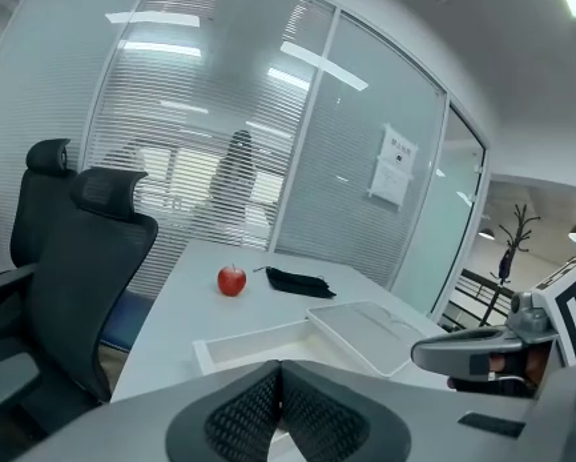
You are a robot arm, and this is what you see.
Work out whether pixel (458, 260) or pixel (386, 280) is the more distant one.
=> Pixel (458, 260).
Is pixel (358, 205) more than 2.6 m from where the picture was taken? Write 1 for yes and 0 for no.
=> 0
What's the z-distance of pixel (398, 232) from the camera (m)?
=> About 1.41 m.
